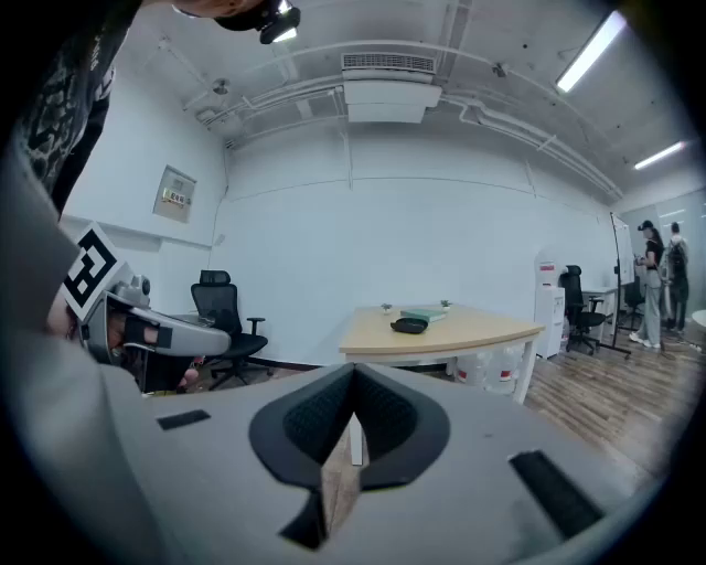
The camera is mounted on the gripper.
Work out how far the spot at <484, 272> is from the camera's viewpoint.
1.61 metres
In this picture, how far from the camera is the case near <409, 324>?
0.73 metres
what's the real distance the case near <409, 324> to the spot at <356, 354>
0.28 metres
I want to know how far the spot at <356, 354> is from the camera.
0.62 metres
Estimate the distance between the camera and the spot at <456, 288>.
1.63 metres
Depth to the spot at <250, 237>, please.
1.85 metres
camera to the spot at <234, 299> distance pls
1.69 metres
